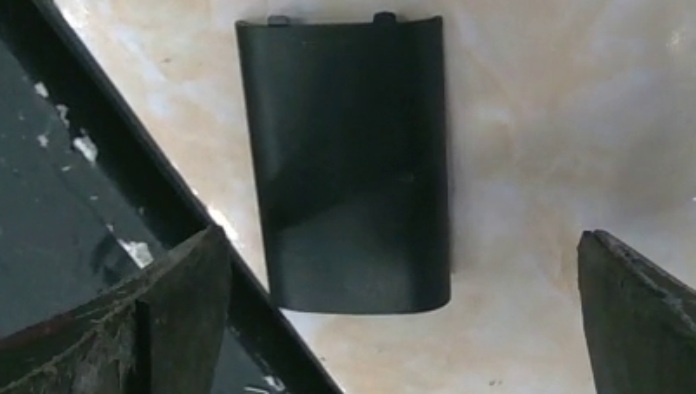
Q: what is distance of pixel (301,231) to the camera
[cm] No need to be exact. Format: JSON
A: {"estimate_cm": 16}
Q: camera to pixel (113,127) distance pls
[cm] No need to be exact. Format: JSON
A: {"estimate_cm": 16}
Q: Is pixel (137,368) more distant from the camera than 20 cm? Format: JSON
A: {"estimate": false}
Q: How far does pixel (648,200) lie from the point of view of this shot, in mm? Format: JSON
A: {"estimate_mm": 148}
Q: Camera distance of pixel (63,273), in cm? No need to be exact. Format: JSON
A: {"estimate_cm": 18}
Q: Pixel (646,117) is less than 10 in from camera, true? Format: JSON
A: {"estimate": true}
